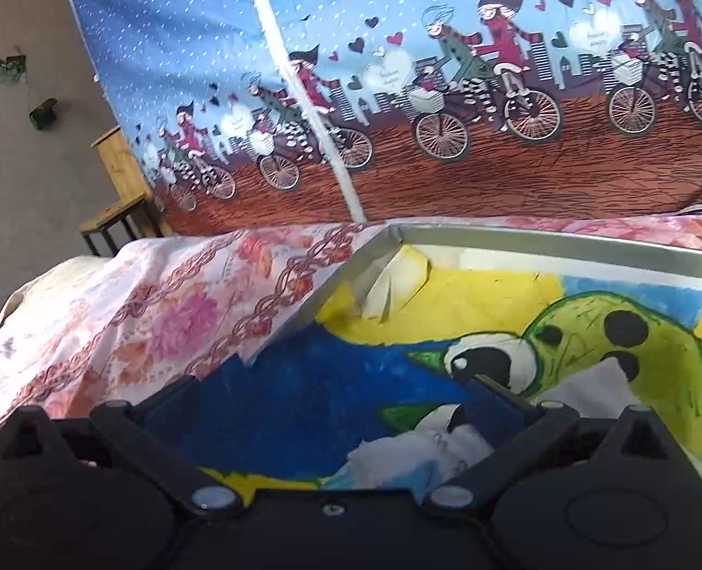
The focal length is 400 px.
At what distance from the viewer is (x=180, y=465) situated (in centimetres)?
6.5

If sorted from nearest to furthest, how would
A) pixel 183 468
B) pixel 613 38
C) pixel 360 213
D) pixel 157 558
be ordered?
pixel 157 558
pixel 183 468
pixel 613 38
pixel 360 213

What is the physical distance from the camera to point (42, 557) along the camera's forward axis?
0.035 metres

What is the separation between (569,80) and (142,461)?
0.763 meters

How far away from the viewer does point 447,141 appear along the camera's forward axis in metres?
0.691

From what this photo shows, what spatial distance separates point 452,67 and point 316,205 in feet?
1.283

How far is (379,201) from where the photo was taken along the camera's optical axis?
0.786m

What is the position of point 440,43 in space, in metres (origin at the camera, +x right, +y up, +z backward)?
(0.156, 0.425, -0.608)

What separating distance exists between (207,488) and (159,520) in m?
0.012

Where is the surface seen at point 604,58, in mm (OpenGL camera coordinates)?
(440, 406, -524)

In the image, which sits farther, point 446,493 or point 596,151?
point 596,151

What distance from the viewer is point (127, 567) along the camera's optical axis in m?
0.039

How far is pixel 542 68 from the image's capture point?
575mm

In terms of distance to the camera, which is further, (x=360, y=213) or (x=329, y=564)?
(x=360, y=213)

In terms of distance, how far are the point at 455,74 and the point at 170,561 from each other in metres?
0.744

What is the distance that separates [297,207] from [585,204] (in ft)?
1.906

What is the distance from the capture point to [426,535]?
51 millimetres

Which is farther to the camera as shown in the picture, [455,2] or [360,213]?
[360,213]

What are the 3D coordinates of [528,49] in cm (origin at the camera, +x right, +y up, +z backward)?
(30.3, 41.1, -56.7)

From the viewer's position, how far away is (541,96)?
0.599 metres

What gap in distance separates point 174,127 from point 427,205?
1.998 ft

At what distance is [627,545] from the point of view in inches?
1.60

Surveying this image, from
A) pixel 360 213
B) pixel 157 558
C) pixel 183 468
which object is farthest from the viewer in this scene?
pixel 360 213
